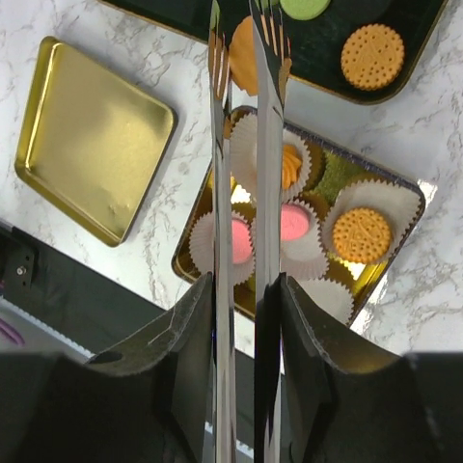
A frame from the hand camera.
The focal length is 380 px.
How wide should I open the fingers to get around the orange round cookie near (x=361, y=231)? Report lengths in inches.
about 1.9 inches
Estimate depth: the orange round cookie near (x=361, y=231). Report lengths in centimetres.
about 31.8 centimetres
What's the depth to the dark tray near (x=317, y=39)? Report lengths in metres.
about 0.313 metres
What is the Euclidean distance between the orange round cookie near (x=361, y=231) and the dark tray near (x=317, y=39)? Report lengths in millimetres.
about 166 millimetres
